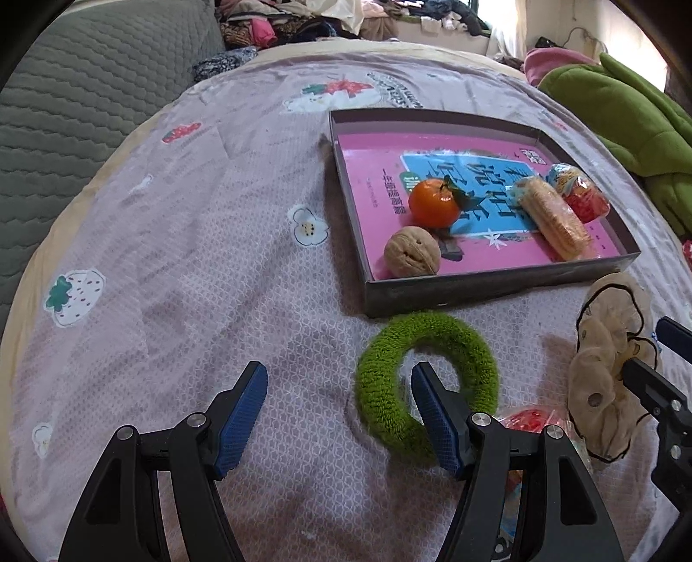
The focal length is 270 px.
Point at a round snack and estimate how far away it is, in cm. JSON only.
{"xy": [411, 252], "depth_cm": 14.2}
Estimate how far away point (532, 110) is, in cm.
34.1
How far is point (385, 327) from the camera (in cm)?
13.3
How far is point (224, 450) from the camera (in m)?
0.065
